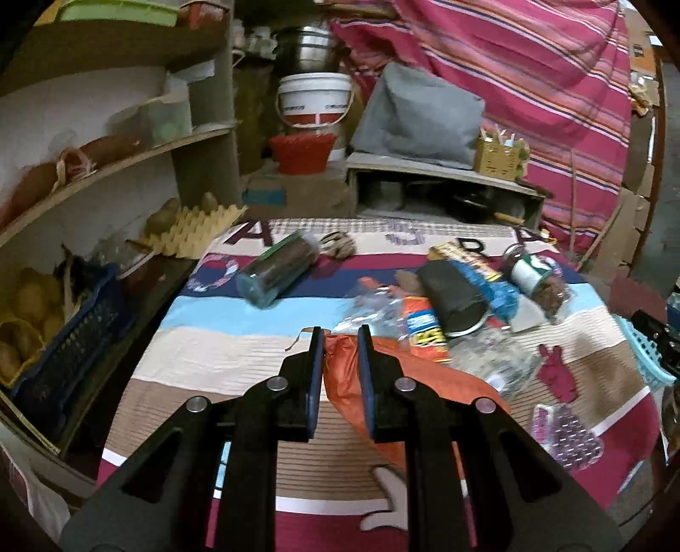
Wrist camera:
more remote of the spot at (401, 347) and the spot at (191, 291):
The spot at (191, 291).
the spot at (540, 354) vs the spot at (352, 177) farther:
The spot at (352, 177).
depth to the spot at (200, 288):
352 mm.
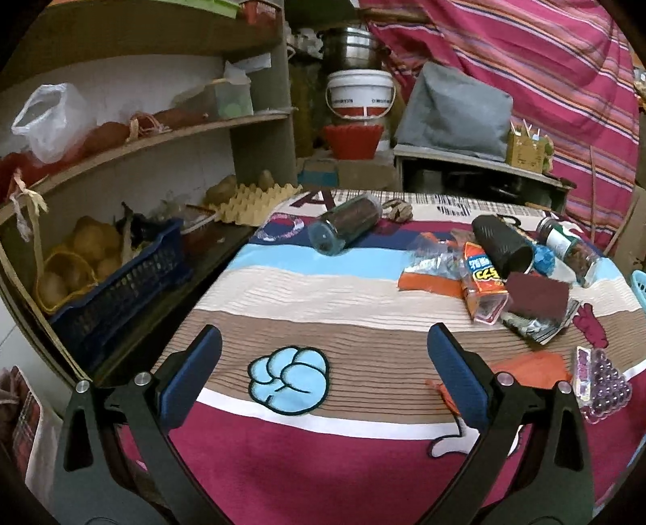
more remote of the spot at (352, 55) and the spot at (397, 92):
The spot at (397, 92).
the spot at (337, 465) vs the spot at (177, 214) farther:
The spot at (177, 214).
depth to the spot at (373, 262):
330 mm.
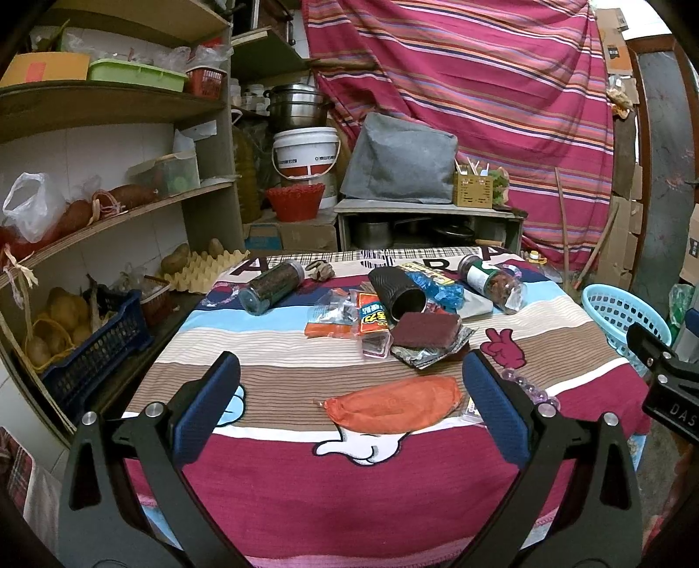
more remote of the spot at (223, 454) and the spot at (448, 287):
The spot at (448, 287).
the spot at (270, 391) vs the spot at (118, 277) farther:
The spot at (118, 277).
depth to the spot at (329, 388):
291 mm.
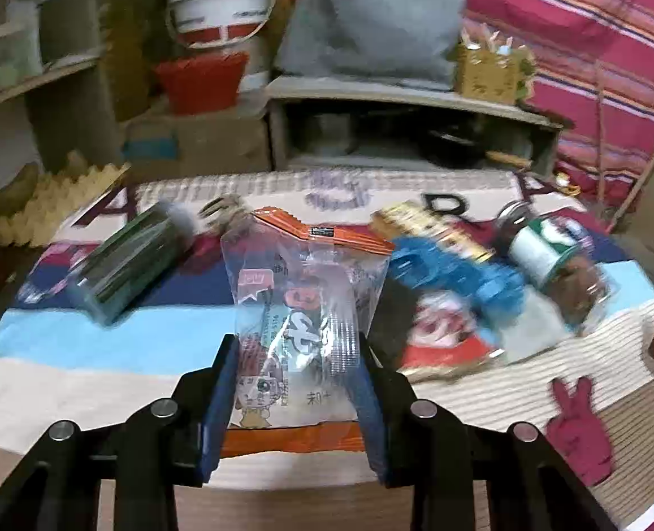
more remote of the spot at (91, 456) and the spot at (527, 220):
The spot at (527, 220).
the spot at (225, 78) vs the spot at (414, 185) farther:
The spot at (225, 78).
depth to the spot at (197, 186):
425 mm.
